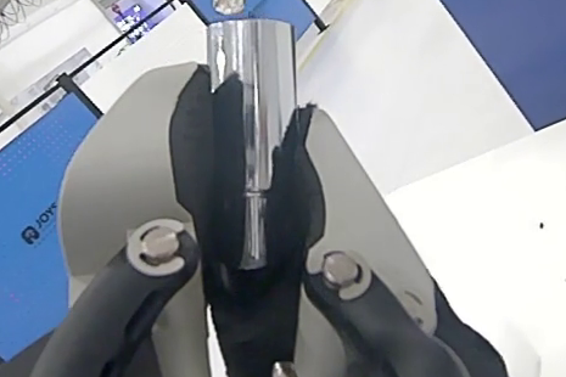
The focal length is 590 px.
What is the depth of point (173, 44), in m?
4.286
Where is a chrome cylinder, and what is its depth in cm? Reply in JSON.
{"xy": [252, 52], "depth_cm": 11.8}
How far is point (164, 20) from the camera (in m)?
4.331
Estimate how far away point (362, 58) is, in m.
3.881
